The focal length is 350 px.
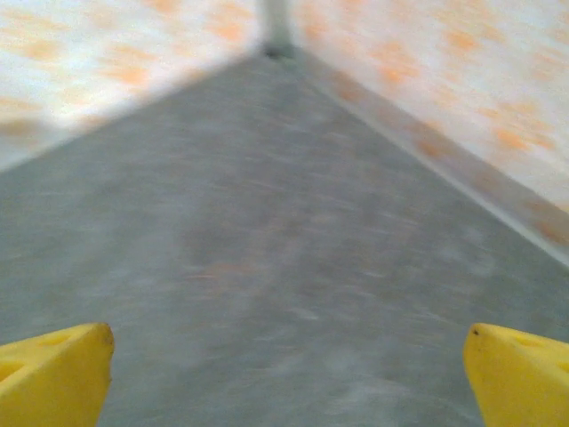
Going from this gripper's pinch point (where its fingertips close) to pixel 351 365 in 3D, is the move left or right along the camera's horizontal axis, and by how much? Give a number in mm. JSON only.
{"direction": "right", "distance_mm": 41}

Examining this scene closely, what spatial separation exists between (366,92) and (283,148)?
13.7 cm

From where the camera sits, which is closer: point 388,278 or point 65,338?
point 65,338

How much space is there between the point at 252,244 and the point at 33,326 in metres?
0.178

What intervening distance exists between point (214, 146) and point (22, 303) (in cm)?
21.7

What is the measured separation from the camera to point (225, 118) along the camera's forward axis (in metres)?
0.394

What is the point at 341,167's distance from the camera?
32.9 cm

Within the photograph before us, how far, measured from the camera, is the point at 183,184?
1.111 ft

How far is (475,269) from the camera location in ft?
0.831

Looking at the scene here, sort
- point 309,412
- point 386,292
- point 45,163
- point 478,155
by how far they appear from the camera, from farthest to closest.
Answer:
point 45,163, point 478,155, point 386,292, point 309,412

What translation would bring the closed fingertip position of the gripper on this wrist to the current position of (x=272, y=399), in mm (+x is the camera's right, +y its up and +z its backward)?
(-10, -84, -123)

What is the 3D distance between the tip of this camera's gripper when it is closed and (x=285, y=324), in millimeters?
158

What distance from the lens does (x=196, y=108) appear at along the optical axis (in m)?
0.412

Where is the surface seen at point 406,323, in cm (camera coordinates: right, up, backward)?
(8.1, -7.7, -23.6)

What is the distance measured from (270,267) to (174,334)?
0.279ft

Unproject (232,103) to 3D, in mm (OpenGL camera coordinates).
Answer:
(-66, 126, -411)

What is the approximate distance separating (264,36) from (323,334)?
425 millimetres

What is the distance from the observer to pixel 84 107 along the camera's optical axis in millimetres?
420

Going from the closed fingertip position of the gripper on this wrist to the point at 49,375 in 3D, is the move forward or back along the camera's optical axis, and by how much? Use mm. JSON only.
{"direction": "back", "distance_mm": 23}

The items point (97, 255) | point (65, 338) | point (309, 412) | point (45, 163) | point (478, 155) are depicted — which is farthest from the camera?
point (45, 163)

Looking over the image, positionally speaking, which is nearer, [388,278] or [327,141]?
[388,278]

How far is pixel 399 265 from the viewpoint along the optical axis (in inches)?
10.31

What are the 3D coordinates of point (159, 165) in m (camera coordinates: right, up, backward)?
(-0.133, 0.046, -0.359)

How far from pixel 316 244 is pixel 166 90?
0.997 feet

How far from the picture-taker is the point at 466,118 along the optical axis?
1.032 feet

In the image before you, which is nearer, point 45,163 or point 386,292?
point 386,292

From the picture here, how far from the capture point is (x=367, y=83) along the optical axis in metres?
0.411
